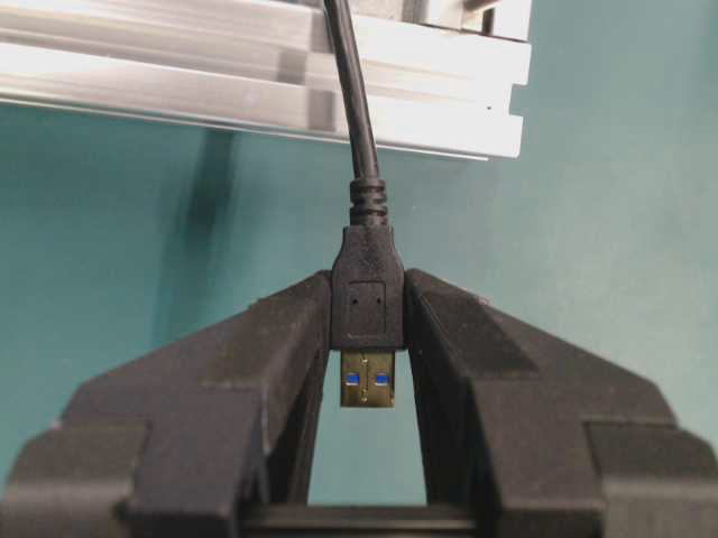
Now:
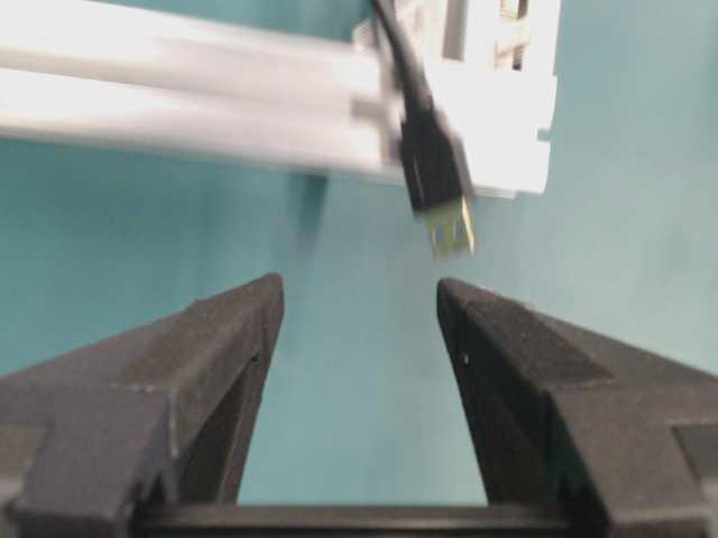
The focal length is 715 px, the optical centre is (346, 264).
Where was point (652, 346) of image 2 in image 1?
[633, 334]
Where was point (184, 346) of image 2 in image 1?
on the gripper
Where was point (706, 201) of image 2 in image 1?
[698, 174]
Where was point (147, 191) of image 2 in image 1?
[63, 157]
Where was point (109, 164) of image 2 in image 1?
[18, 125]
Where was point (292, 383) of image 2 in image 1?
hidden
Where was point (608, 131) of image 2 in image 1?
[594, 95]
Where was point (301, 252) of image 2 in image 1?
[243, 229]
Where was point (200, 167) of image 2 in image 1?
[125, 130]
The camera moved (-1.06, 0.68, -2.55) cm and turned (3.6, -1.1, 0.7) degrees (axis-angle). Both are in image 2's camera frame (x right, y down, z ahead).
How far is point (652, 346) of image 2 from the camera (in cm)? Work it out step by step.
Match in image 1: (633, 334)
Lens distortion: small
With the camera's turn undone = (633, 334) rotated by (-3.6, 1.1, -0.7) degrees = (653, 377)
Disparity in y = 377 - 346 = 31 px
Pixels from centre = 377 - 264 = 113 px
Depth = (focal length * move down - pixels from centre * move ahead) / disparity = (715 * 0.68 - 113 * (-2.55)) / 31 = (486.2 - (-288.15)) / 31 = 774.35 / 31 = 25.0 cm
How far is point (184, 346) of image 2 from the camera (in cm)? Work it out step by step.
Match in image 1: it moves with the camera, so can't triangulate
Estimated depth ≈ 10.7 cm
